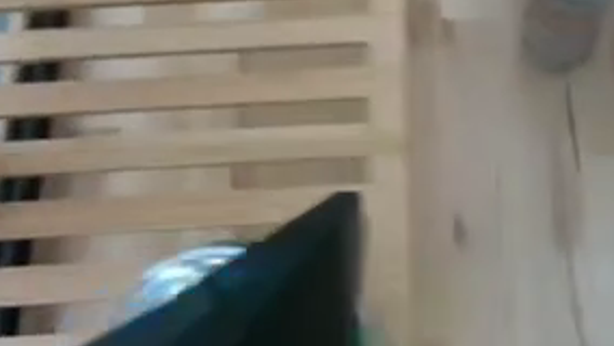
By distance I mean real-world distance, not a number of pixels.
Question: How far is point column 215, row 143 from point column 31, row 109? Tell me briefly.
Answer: 3.2 inches

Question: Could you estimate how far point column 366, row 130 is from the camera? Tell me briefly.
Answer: Somewhere near 11.9 inches.

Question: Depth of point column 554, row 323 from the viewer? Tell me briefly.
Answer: I'd say 16.6 inches.

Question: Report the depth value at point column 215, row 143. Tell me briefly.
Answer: Close to 12.3 inches.

